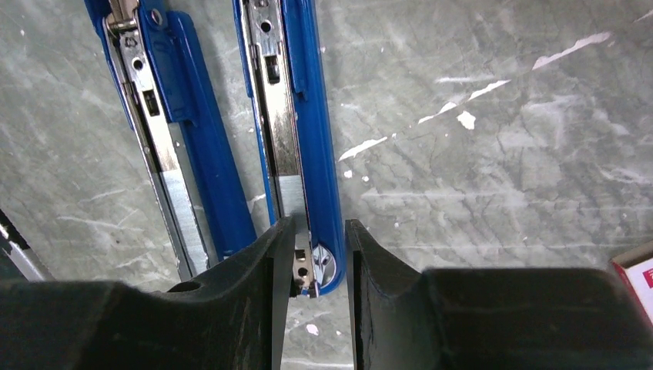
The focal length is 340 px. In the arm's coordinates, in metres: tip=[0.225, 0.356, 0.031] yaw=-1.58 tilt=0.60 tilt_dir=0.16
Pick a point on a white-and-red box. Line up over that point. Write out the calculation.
White-and-red box: at (633, 262)
Where the gripper would land: (323, 215)
Gap right in the image: about 0.148 m
Gap up in the image: about -0.021 m
Image right, in the arm's axes = (cos(yaw), sin(yaw)) = (cos(-1.58), sin(-1.58)) = (-0.009, -1.000)
Image up, in the arm's axes = (-sin(yaw), cos(yaw)) = (1.000, -0.009)
Move = gap right * image right + gap up * image up = 0.148 * (-0.009, -1.000) + (-0.021) * (1.000, -0.009) = (-0.022, -0.148) m
New position = tip + move = (0.225, 0.356) + (-0.022, -0.148) = (0.203, 0.208) m
Distance to move = sqrt((-0.022)^2 + (-0.148)^2) = 0.150 m
Lined up already (within 0.02 m)? 0.150 >= 0.02, so no
